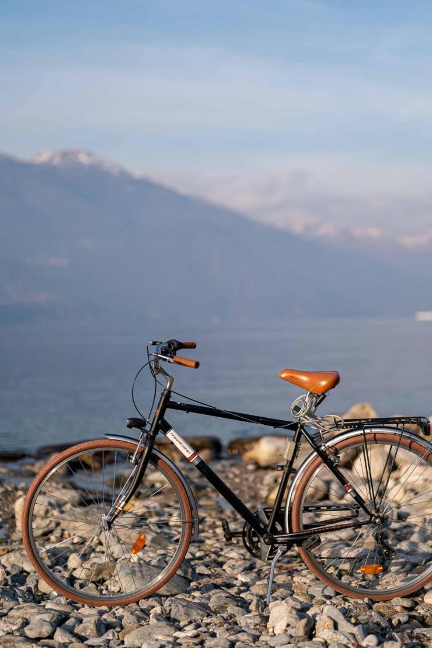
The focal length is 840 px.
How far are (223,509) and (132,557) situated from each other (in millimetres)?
4700

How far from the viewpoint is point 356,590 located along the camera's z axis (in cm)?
583

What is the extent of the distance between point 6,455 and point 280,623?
54.0ft

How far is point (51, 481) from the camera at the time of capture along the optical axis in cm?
606

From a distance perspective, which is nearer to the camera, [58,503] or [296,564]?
[296,564]

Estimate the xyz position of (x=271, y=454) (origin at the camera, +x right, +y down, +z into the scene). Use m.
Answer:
(1.23, 2.88, 18.62)

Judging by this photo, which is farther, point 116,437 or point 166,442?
point 166,442

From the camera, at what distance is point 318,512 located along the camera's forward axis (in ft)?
19.4

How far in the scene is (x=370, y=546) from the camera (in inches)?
248

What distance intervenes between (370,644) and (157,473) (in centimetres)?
936

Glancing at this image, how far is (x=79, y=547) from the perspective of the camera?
706 centimetres

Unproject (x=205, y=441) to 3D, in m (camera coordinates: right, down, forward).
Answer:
(-0.26, 3.02, 21.70)

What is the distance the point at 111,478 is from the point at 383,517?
9031 millimetres

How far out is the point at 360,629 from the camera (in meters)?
5.06

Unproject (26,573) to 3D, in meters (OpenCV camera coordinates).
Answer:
(-1.50, 1.98, 6.82)

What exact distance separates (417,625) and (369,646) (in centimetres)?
66

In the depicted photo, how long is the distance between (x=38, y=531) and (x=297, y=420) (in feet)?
13.5

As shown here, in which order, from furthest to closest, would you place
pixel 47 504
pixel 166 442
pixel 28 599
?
pixel 166 442 → pixel 47 504 → pixel 28 599

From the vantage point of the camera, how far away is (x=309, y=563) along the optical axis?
5.84m

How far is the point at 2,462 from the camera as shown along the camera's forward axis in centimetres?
1975

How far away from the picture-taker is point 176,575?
641cm

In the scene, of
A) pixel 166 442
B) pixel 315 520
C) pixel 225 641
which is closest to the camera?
pixel 225 641
